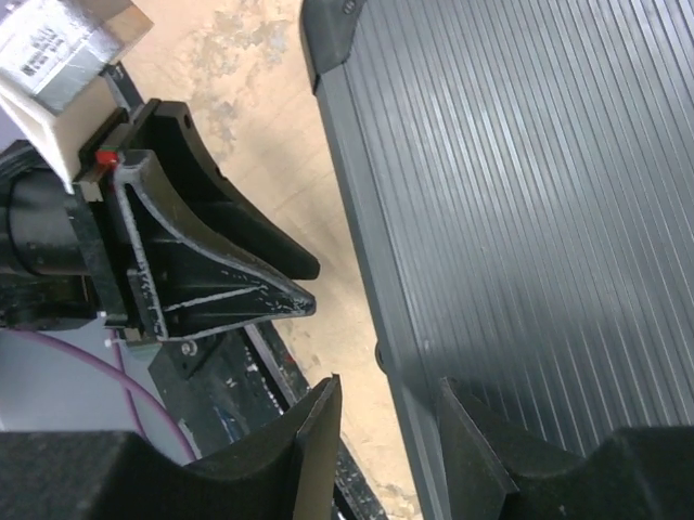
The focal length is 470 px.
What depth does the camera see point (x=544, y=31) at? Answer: About 144 mm
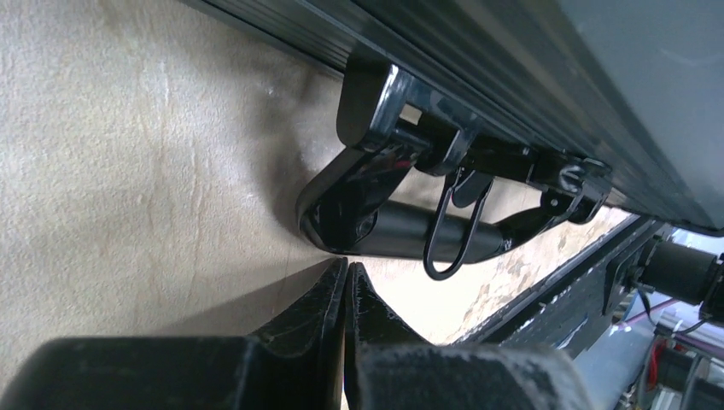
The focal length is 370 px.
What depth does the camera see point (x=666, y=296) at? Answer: About 402 mm
